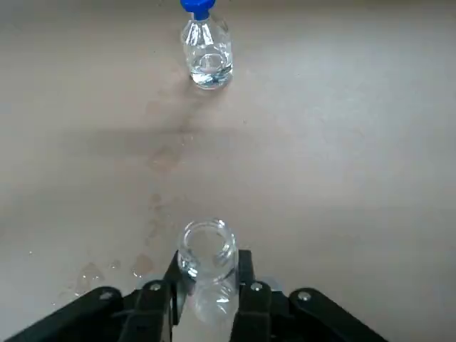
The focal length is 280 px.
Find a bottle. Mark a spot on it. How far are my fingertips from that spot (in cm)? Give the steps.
Where the fingertips would meet: pixel (214, 264), depth ≈ 15.6 cm
Bottle: pixel (206, 40), depth ≈ 31.0 cm
Forward = object depth - fingertip depth = 31.0 - 15.6 = 15.4 cm
Right of the fingertips ≈ -1.7 cm
Down from the fingertips ≈ -20.2 cm
Total distance = sqrt(forward^2 + right^2 + down^2) = sqrt(15.4^2 + (-1.7)^2 + (-20.2)^2) = 25.5 cm
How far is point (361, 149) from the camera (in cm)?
30.3
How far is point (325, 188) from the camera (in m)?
0.288
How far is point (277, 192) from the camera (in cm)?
29.1
